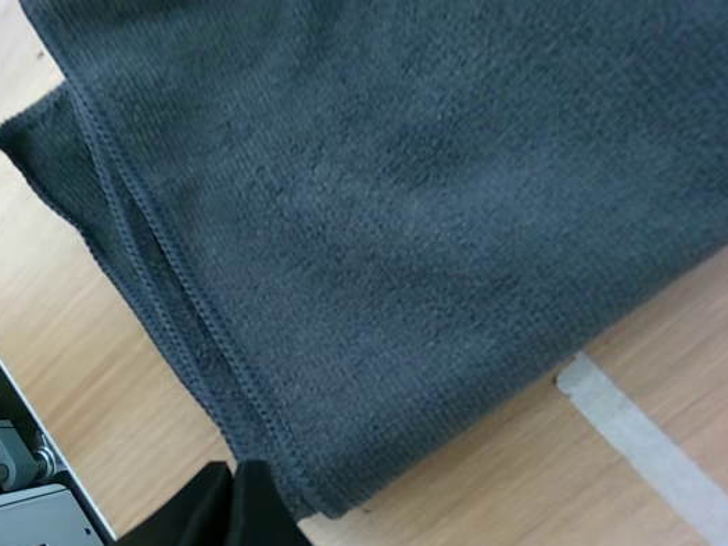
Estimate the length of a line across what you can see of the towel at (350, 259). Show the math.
Real span ≈ 17.3 cm
Edge pixels: (94, 259), (703, 259)
Apparent span = 703 - 94 = 609 px
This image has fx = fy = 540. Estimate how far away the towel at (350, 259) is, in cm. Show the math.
Depth = focal length × real span / apparent span = 540 × 17.3 / 609 = 15.3 cm
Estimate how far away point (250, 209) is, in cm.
15.5
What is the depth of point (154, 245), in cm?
16.2
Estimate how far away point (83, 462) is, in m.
0.189
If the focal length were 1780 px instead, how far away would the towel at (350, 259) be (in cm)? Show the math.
Depth = focal length × real span / apparent span = 1780 × 17.3 / 609 = 50.6 cm
